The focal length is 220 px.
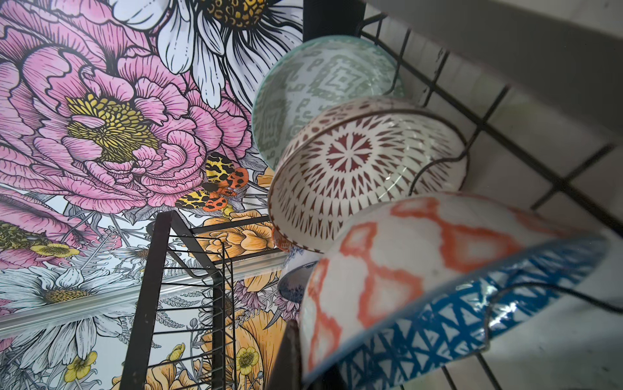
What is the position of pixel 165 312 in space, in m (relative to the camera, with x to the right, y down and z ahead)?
(-0.404, 0.290, 0.628)

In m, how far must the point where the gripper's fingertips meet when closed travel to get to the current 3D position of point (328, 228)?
0.091

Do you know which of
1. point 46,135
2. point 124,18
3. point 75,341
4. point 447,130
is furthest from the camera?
point 75,341

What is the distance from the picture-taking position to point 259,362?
57.7 cm

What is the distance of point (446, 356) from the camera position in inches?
5.18

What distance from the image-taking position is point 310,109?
0.615ft

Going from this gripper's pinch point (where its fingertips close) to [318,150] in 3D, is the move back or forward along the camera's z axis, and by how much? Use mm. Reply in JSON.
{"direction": "forward", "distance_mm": 59}

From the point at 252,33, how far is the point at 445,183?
0.761ft

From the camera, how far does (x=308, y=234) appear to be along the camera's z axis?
0.169m

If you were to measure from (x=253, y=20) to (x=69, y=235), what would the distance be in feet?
1.587

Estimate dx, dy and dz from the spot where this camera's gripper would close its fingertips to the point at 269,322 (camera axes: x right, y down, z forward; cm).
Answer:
(-10.6, 26.5, 53.1)

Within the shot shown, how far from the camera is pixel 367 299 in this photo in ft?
0.208

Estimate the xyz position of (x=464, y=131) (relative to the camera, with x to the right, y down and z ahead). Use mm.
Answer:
(79, -34, 109)

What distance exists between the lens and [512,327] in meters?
0.113

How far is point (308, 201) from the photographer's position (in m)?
0.171

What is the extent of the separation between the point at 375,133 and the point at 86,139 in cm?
35.2

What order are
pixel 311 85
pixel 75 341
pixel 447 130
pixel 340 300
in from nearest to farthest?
pixel 340 300, pixel 447 130, pixel 311 85, pixel 75 341

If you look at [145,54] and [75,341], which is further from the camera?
[75,341]

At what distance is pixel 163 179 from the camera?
1.164 feet

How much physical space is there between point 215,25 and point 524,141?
262 mm

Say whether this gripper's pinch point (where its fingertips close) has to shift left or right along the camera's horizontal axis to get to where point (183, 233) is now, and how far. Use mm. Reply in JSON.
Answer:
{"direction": "left", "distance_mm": 166}

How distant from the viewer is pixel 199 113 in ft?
0.930

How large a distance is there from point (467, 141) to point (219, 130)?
0.294m

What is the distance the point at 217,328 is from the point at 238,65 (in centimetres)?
37.2

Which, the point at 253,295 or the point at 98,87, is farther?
the point at 253,295

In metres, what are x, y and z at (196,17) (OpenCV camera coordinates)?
(-0.106, -0.167, 0.210)

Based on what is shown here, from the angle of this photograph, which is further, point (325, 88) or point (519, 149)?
point (325, 88)
